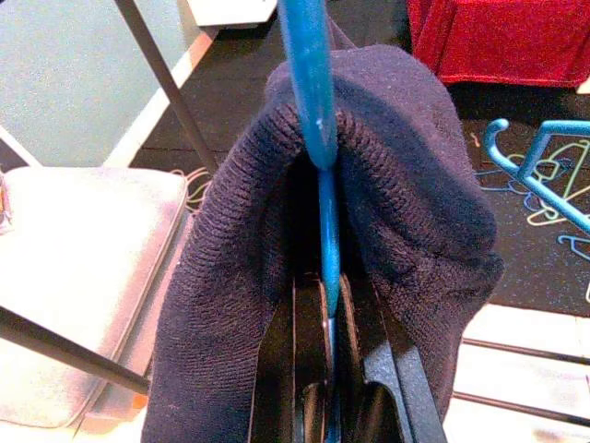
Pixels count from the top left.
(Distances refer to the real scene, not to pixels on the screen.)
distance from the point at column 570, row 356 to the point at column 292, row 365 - 0.981 metres
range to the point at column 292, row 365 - 0.068 metres
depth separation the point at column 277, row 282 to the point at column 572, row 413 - 0.668 metres
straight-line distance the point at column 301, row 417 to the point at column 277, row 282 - 0.035 metres
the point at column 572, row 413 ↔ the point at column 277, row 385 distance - 0.974 metres
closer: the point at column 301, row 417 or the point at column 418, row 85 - the point at column 301, row 417
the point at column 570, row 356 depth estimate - 0.797 metres
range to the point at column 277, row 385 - 0.065 metres
